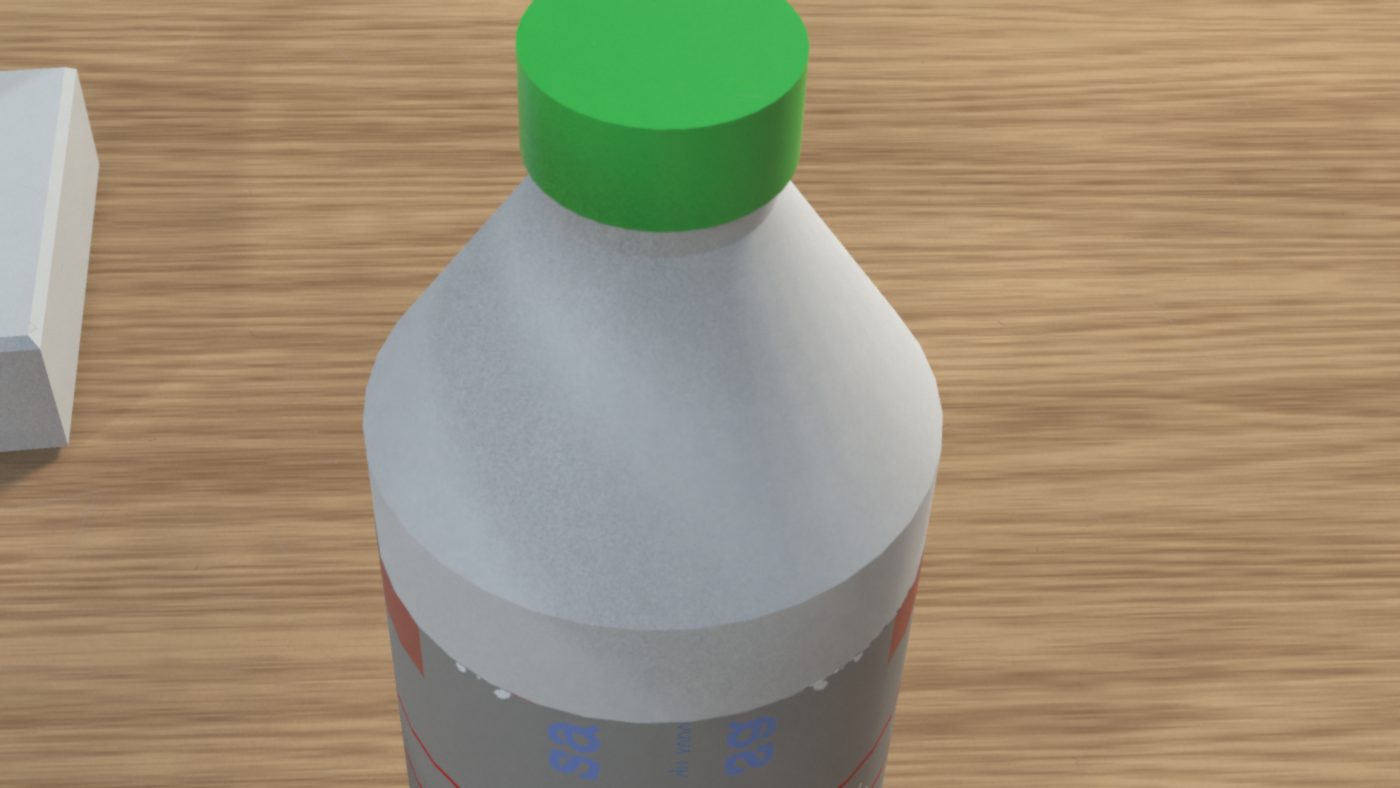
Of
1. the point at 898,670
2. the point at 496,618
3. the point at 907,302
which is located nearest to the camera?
the point at 496,618

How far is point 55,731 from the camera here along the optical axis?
34.0cm

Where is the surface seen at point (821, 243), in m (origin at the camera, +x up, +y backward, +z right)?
(0.017, -0.215, 0.014)

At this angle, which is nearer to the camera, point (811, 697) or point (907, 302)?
point (811, 697)

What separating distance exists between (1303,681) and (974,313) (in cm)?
11.1

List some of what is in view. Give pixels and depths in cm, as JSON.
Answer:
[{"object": "bottle", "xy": [652, 437], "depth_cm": 20.4}]

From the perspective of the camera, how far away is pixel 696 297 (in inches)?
7.94

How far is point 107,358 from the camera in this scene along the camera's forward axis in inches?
16.00

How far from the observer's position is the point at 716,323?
0.203 metres

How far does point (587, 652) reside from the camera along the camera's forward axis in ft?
0.698

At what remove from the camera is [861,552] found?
21.6 cm

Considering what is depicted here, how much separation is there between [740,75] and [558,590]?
5.9cm

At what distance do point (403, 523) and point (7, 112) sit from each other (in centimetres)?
23.9

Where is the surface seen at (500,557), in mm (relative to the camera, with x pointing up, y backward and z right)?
(-18, -211, -22)

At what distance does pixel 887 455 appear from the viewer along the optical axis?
219 millimetres

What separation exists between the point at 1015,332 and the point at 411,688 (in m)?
0.212

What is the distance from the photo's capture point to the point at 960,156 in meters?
0.465
